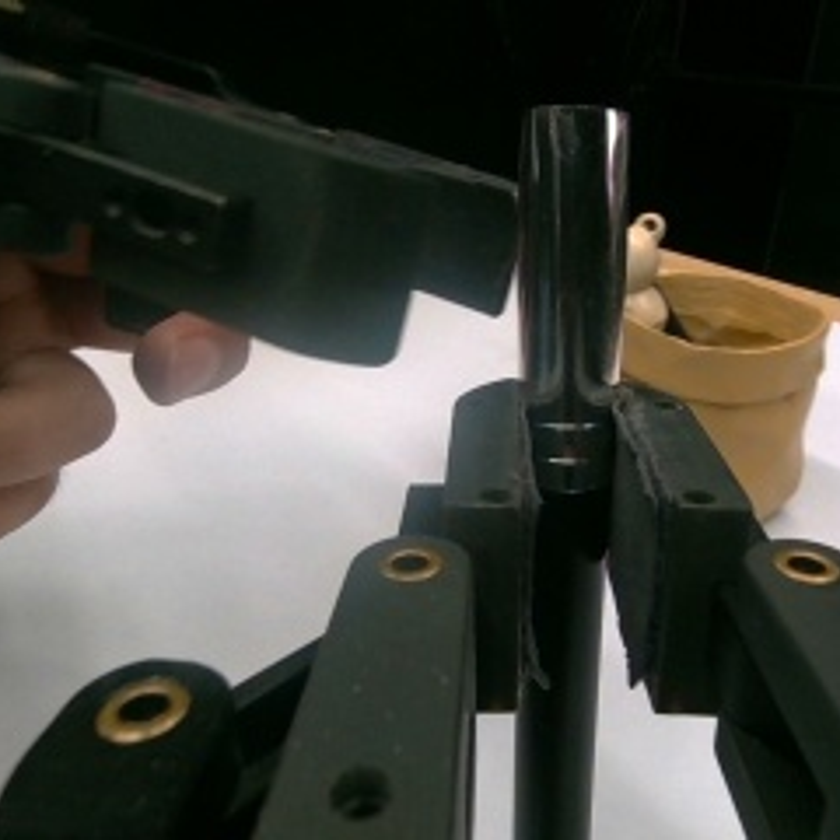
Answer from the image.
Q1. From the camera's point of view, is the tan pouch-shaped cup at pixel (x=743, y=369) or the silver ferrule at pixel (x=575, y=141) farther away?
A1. the tan pouch-shaped cup

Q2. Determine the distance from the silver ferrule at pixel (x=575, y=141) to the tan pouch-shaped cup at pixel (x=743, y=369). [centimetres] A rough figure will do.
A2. About 17 centimetres, straight-line.

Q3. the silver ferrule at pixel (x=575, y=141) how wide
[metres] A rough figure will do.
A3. About 0.01 metres.

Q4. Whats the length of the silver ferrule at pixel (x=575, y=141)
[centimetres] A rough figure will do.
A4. 4 centimetres end to end.

